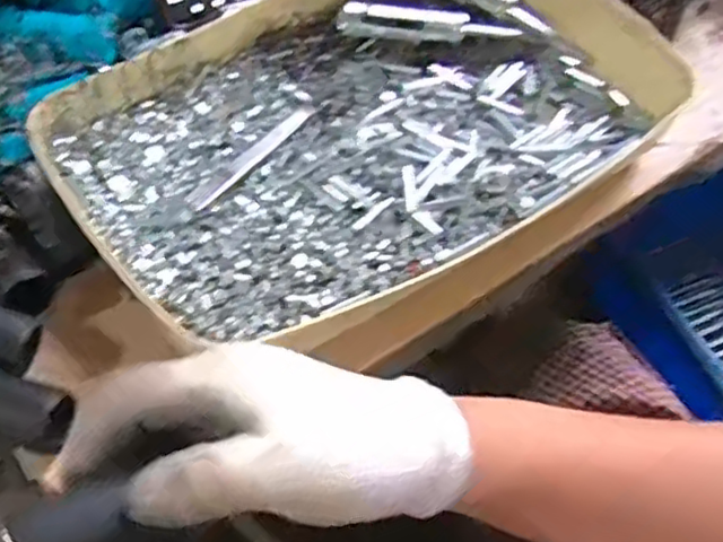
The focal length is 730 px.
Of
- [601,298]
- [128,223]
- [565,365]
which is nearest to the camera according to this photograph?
[128,223]

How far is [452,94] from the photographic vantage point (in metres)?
0.48

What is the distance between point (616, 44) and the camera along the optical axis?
0.49 metres

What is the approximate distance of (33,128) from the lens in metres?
0.41

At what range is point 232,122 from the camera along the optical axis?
461 mm

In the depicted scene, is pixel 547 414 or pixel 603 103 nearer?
pixel 547 414

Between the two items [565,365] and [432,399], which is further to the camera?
[565,365]

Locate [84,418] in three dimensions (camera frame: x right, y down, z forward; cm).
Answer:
(-10.8, 5.7, 26.9)

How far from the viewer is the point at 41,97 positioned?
1.372 feet

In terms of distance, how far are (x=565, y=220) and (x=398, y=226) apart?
0.373 feet

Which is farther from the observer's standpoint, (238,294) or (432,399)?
(238,294)

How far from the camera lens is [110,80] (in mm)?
443

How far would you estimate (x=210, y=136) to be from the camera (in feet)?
1.49

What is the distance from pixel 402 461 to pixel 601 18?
347 mm

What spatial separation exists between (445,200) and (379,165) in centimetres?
4.0

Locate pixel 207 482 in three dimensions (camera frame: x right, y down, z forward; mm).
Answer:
(-50, 69, 228)

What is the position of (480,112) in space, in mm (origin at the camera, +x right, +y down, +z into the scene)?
(68, -94, 485)

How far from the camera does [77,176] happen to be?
423 millimetres

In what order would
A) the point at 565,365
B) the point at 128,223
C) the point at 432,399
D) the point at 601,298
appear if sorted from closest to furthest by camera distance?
the point at 432,399
the point at 128,223
the point at 565,365
the point at 601,298

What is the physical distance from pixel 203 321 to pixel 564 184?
0.21 m

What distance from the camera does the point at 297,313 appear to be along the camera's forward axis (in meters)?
0.35

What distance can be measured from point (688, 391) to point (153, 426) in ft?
1.75
